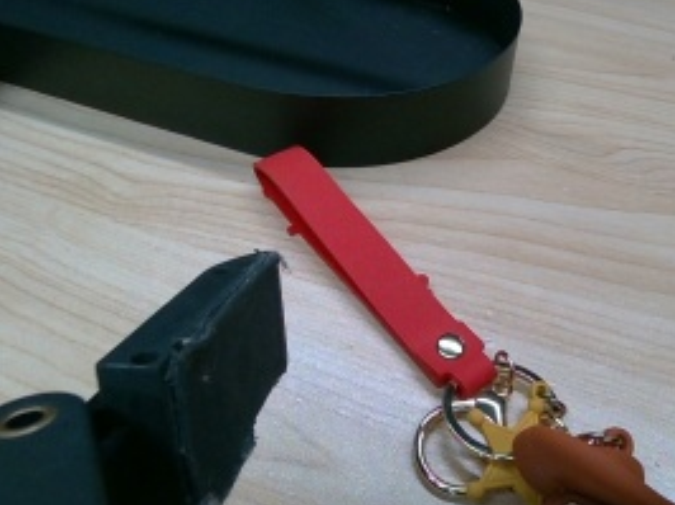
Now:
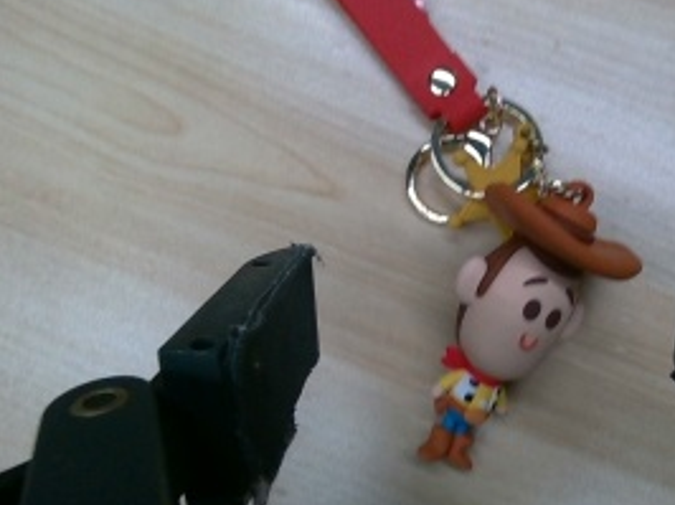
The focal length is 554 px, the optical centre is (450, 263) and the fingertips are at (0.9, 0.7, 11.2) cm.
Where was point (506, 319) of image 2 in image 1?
out of view
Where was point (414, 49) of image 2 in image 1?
[420, 319]
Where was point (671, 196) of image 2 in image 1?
out of view
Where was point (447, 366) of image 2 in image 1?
out of view
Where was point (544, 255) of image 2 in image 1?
out of view
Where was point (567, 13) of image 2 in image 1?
[557, 295]
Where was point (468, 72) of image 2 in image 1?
[475, 338]
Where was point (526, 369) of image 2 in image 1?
out of view
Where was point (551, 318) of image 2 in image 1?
out of view
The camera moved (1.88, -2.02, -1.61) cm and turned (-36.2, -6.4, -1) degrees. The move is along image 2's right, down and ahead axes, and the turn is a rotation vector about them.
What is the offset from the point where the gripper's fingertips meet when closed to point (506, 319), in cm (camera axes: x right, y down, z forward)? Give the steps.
Match in image 1: out of view, so can't triangulate
Depth ≈ 12.5 cm
Right of the camera = (x - centre x) × depth / focal length = (506 - 450) × 12.5 / 554 = 1.3 cm
Down from the camera = (y - centre y) × depth / focal length = (319 - 263) × 12.5 / 554 = 1.3 cm
Offset = (right, down, depth) - fingertips = (1.3, 1.3, 12.5) - (0.9, 0.7, 11.2) = (0.4, 0.6, 1.3) cm
Would closing now pinch that exact spot? maybe
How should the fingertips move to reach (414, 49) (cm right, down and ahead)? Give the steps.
Match in image 1: (420, 319)
Lens distortion: small
With the camera's turn undone = (420, 319) rotated by (36.2, 6.4, 1) degrees = (487, -63)
Parallax in y = -63 - 49 = -112 px
Pixels from centre = -63 - 263 = -326 px
Depth = (focal length × move down - pixels from centre × move ahead) / parallax = (554 × (-2.02) - (-326) × (-1.61)) / (-112) = (-1119.08 - 524.86) / (-112) = -1643.94 / (-112) = 14.7 cm
Right of the camera = (x - centre x) × depth / focal length = (414 - 450) × 14.7 / 554 = -1.0 cm
Down from the camera = (y - centre y) × depth / focal length = (49 - 263) × 14.7 / 554 = -5.7 cm
Offset = (right, down, depth) - fingertips = (-1.0, -5.7, 14.7) - (0.9, 0.7, 11.2) = (-1.9, -6.4, 3.5) cm
Would closing now pinch that exact spot? no
